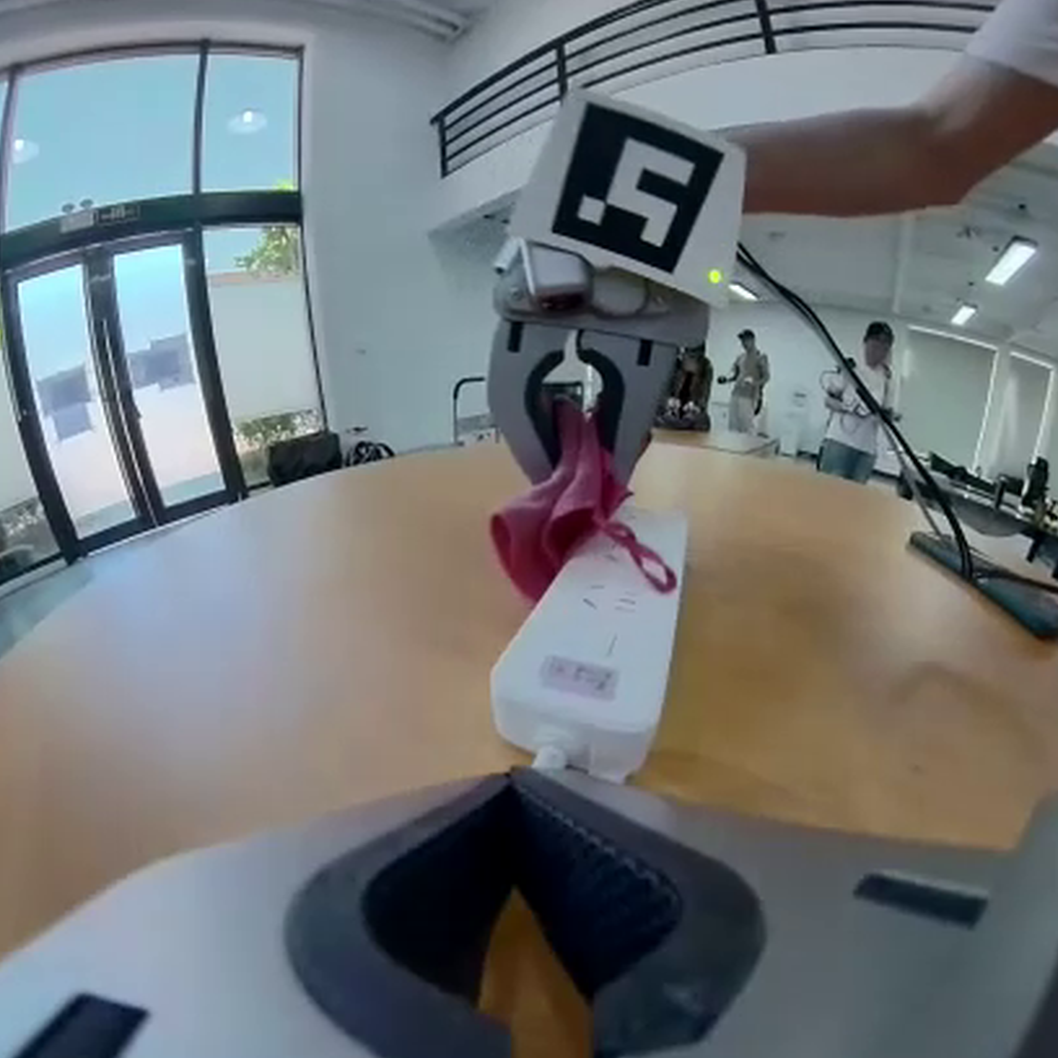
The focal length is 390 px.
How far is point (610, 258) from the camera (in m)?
0.132
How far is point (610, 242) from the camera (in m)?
0.127
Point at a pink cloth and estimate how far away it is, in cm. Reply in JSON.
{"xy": [558, 512], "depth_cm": 18.0}
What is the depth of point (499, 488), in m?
0.439
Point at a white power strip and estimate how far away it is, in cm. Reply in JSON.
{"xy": [576, 685], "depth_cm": 12.9}
